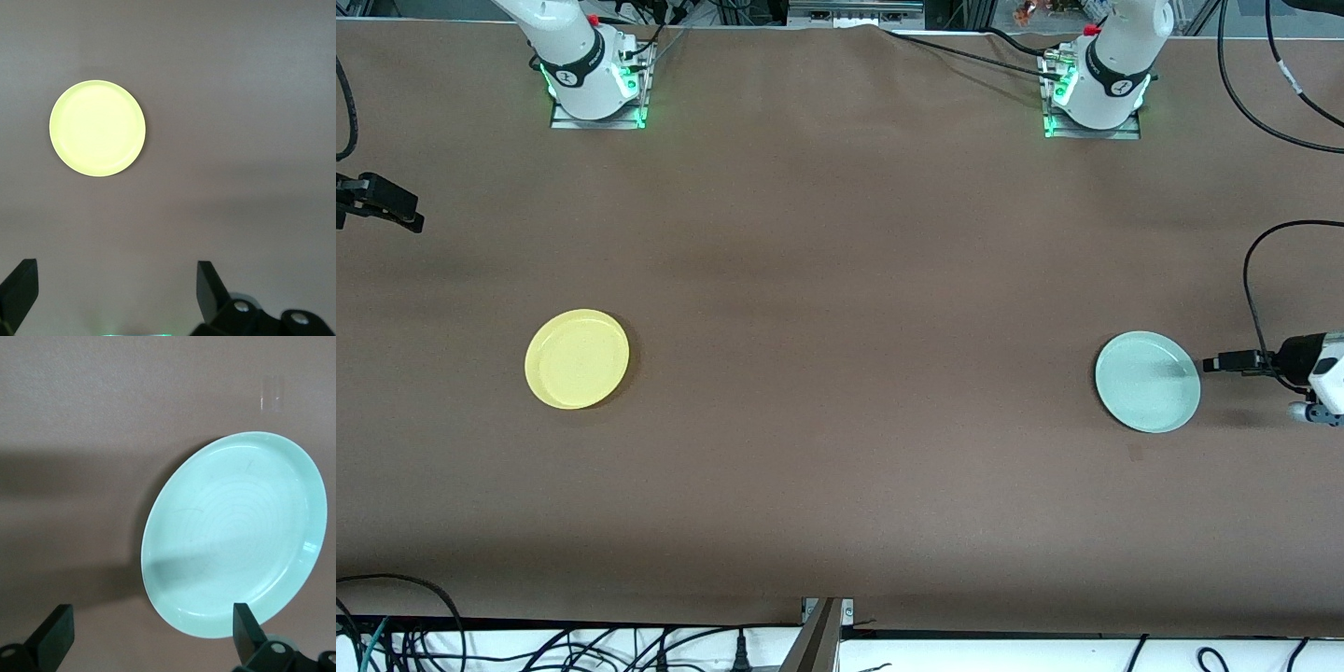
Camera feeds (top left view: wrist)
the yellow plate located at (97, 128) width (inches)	7.4
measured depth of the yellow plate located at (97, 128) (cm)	53.4
